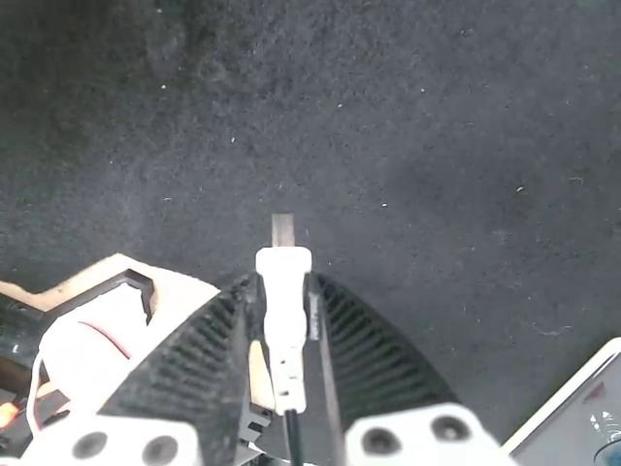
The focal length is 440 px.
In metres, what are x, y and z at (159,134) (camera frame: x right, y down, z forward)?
(-0.061, -0.039, 0.185)

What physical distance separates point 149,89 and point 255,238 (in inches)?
3.06

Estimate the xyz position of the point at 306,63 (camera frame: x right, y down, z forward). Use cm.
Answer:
(0.0, -6.3, 17.0)

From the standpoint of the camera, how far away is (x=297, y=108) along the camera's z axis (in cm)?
17.8

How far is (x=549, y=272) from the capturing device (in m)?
0.210

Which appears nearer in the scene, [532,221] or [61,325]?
[532,221]

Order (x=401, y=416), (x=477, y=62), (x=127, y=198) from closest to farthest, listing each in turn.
(x=401, y=416)
(x=477, y=62)
(x=127, y=198)

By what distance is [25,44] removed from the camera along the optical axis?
0.558ft

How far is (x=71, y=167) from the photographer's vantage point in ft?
0.630

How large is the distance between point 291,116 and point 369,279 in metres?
0.087

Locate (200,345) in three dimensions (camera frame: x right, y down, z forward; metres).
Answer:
(-0.024, 0.027, 0.099)

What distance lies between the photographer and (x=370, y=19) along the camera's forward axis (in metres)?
0.164

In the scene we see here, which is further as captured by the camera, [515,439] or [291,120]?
[515,439]

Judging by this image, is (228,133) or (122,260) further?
(122,260)

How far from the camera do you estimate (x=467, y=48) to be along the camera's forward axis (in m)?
0.168

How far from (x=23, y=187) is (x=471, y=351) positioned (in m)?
0.231

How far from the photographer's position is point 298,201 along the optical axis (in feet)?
0.651

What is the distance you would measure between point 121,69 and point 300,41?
0.233 ft

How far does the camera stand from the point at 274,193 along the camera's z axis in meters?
0.197

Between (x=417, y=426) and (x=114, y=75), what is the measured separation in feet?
0.544

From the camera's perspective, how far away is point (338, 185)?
0.631ft

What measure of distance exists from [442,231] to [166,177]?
125mm

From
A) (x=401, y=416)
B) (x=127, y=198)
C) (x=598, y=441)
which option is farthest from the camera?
(x=598, y=441)
